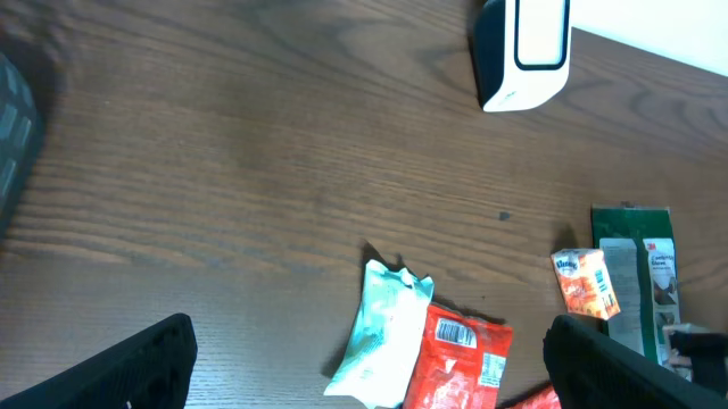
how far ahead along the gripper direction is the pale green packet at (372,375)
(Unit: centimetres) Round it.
Roughly 16 centimetres.

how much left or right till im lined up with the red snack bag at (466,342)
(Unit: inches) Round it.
4 inches right.

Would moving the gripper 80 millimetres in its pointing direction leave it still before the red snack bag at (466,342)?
Yes.

